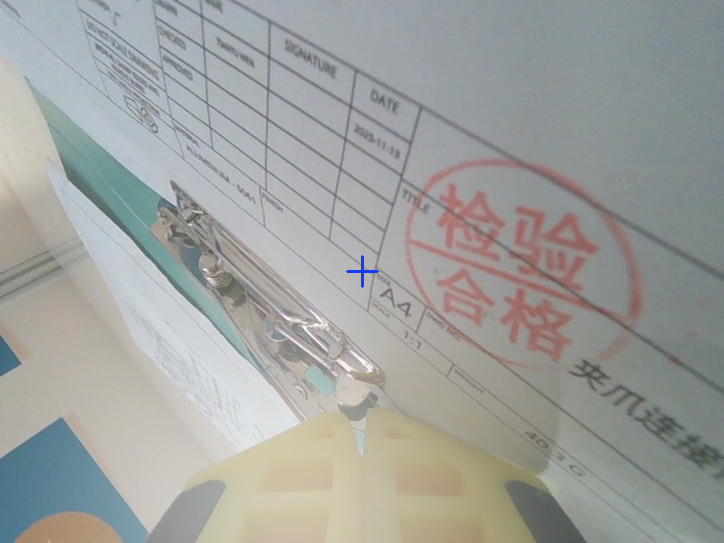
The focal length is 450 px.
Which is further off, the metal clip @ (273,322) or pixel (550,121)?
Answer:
the metal clip @ (273,322)
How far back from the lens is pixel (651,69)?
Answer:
2.9 centimeters
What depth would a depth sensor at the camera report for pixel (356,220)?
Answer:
6.1 centimeters
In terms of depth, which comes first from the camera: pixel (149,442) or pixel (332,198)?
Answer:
pixel (332,198)
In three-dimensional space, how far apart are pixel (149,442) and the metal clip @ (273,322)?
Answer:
73.6 centimeters
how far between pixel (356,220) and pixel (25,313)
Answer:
86.9 centimeters
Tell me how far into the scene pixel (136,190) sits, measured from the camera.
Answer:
13.1 centimeters
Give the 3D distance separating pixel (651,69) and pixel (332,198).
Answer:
4.1 centimeters
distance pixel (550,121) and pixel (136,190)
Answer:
12.6 centimeters
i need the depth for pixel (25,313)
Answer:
72.7 centimeters
